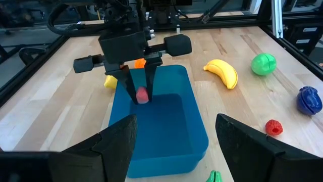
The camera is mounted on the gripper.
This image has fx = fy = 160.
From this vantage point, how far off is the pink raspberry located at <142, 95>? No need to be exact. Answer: 29 centimetres.
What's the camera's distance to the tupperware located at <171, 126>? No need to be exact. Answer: 29 centimetres.
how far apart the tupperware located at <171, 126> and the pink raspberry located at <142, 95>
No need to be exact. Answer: 8 centimetres.
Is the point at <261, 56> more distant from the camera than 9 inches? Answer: Yes.
